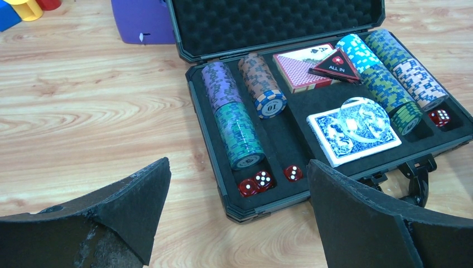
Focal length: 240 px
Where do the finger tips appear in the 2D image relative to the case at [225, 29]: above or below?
below

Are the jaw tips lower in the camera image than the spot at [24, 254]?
no

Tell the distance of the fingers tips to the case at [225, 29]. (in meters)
0.259 meters

